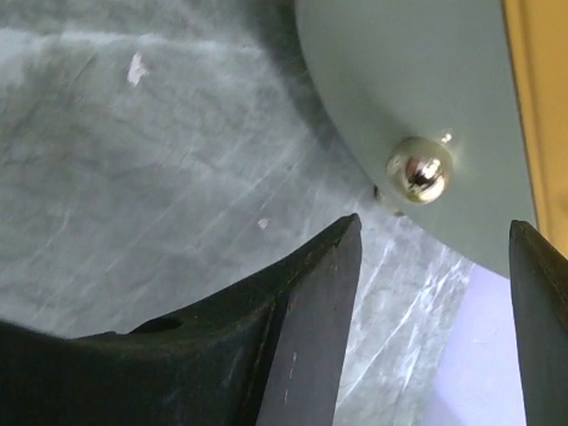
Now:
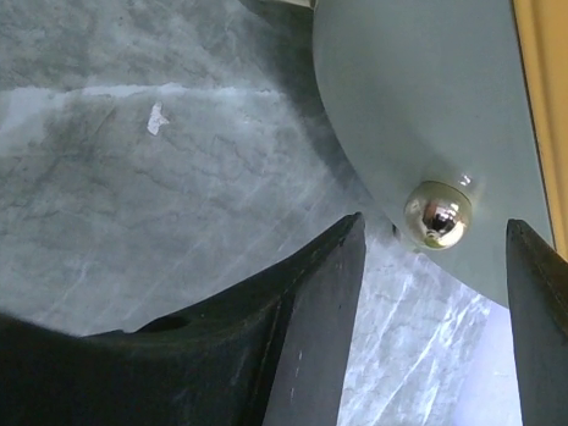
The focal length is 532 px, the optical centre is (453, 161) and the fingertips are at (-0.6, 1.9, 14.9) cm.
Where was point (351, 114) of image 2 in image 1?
[333, 71]
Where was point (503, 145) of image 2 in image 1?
[482, 99]
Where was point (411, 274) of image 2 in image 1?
[391, 238]
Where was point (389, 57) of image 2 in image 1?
[369, 9]
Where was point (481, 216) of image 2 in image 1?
[463, 171]
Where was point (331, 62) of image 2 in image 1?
[313, 18]
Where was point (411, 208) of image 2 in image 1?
[392, 164]
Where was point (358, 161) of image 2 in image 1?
[340, 119]
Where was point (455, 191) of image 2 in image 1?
[436, 146]
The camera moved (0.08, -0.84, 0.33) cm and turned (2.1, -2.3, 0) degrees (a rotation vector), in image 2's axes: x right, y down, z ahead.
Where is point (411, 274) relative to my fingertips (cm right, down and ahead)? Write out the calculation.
Match in image 1: (391, 238)
Lens distortion: small
With the camera's turn undone = (391, 238) rotated by (-2.1, 2.3, 0) degrees = (412, 258)
Parallax in y = 258 - 274 = -16 px
Pixels from centre = 258 - 161 = 97 px
Depth = (focal length * move down - pixels from centre * move ahead) / parallax = (532 * (-0.84) - 97 * 0.33) / (-16) = (-446.88 - 32.01) / (-16) = -478.89 / (-16) = 29.9 cm
Right of the camera = (x - centre x) * depth / focal length = (411 - 453) * 29.9 / 532 = -2.4 cm
Down from the camera = (y - centre y) * depth / focal length = (274 - 161) * 29.9 / 532 = 6.4 cm
From the fingertips = (right, down, depth) - fingertips = (-2.4, 6.4, 29.9) - (-0.6, 1.9, 14.9) = (-1.8, 4.5, 15.0) cm
Between the fingers? no
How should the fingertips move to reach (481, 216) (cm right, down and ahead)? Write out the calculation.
Match in image 1: (463, 171)
Lens distortion: small
With the camera's turn undone = (463, 171) rotated by (-2.1, 2.3, 0) degrees = (484, 191)
Parallax in y = 191 - 216 = -25 px
Pixels from centre = 191 - 161 = 30 px
Depth = (focal length * move down - pixels from centre * move ahead) / parallax = (532 * (-0.84) - 30 * 0.33) / (-25) = (-446.88 - 9.9) / (-25) = -456.78 / (-25) = 18.3 cm
Right of the camera = (x - centre x) * depth / focal length = (481 - 453) * 18.3 / 532 = 1.0 cm
Down from the camera = (y - centre y) * depth / focal length = (216 - 161) * 18.3 / 532 = 1.9 cm
From the fingertips = (right, down, depth) - fingertips = (1.0, 1.9, 18.3) - (-0.6, 1.9, 14.9) = (1.6, 0.0, 3.4) cm
Between the fingers? no
